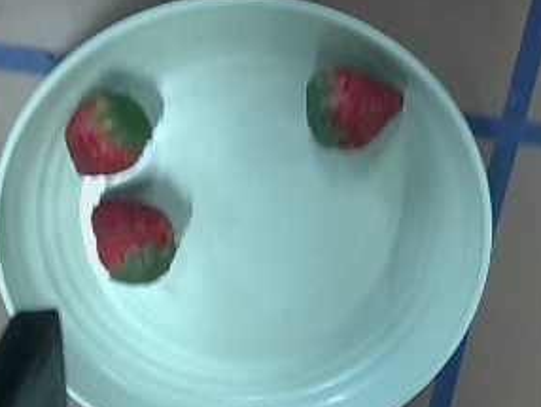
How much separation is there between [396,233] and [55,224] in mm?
139

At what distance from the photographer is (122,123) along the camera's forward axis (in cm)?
32.5

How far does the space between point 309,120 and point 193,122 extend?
1.80 inches

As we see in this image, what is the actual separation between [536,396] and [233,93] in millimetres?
199

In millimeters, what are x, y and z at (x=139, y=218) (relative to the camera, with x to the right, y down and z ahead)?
(-51, 6, 343)

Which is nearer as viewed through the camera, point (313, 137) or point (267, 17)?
point (267, 17)

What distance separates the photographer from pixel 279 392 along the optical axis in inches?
15.48

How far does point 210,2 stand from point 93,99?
0.060 meters

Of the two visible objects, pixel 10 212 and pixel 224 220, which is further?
pixel 224 220

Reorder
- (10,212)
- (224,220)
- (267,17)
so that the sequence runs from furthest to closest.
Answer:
(224,220) → (10,212) → (267,17)

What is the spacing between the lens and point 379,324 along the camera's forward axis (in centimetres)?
38.3

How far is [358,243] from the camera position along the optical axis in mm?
373

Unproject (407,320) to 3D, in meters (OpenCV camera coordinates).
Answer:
(0.057, 0.049, 0.378)

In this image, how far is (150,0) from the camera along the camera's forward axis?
1.092 feet

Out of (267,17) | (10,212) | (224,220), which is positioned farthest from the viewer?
(224,220)

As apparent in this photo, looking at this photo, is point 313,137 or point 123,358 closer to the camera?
point 313,137

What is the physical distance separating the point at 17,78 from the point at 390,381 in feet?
0.648

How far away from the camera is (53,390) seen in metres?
0.142

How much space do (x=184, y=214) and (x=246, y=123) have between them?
0.047 metres

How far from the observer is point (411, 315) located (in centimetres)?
37.7

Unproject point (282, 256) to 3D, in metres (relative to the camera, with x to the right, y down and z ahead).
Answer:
(0.005, 0.022, 0.375)

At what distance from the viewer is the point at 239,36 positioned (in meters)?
0.327

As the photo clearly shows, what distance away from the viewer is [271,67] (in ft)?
1.110
